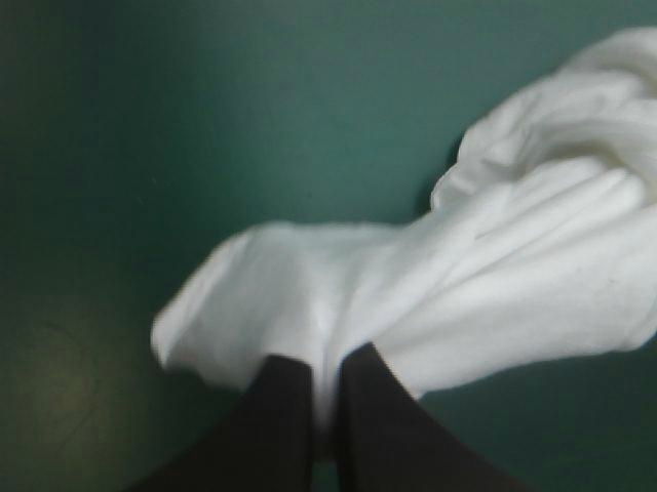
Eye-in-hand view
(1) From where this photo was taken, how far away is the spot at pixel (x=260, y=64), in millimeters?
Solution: Roughly 302 mm.
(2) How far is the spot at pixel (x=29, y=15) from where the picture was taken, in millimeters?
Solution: Roughly 293 mm.
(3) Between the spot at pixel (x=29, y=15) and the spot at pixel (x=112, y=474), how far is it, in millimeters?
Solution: Roughly 266 mm.
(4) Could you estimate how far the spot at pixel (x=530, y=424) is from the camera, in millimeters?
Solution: Roughly 306 mm.
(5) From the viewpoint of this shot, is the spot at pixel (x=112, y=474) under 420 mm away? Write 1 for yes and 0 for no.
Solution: 1
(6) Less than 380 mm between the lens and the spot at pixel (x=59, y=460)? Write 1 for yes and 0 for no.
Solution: 1
